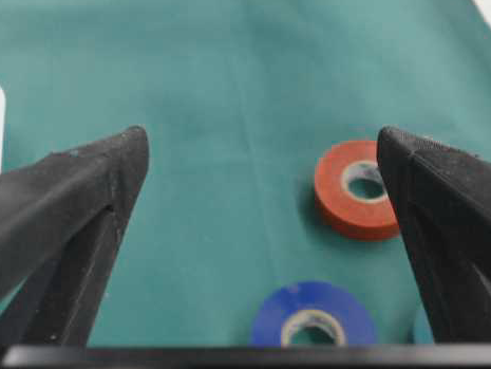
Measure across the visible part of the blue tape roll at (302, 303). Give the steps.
Actual span ≈ 6.6 cm
Edge pixels: (258, 314), (368, 312)
Span in the image = √((368 - 258)² + (314 - 312)²) = 110 px
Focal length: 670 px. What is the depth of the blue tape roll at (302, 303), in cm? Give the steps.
Depth = focal length × actual span / span in the image = 670 × 6.6 / 110 = 40.2 cm
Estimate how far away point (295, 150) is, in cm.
51.0
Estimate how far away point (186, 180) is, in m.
0.492
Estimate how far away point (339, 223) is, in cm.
45.2
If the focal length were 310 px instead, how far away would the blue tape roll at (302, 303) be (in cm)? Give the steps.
Depth = focal length × actual span / span in the image = 310 × 6.6 / 110 = 18.6 cm
